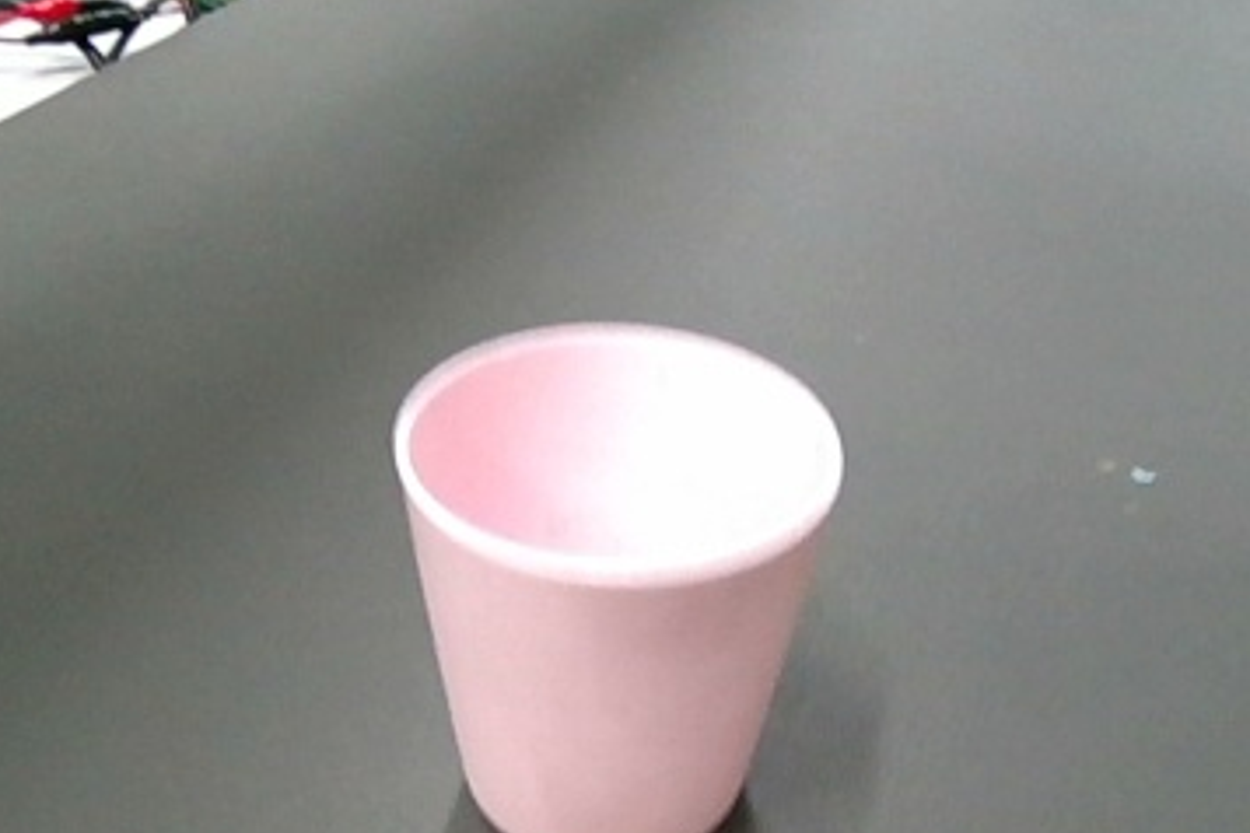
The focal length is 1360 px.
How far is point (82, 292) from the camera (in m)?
0.42
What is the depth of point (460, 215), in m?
0.49
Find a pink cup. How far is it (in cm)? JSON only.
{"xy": [614, 484], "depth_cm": 26.9}
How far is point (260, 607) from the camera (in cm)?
31.0
